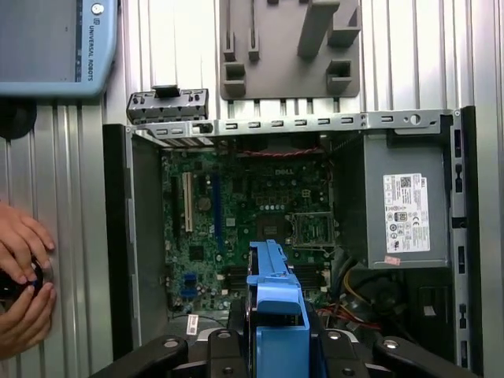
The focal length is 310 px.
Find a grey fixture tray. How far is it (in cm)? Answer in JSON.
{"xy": [287, 49], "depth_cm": 46.0}
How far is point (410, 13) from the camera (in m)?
0.460
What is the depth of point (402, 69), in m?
0.461
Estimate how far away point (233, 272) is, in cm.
44.9
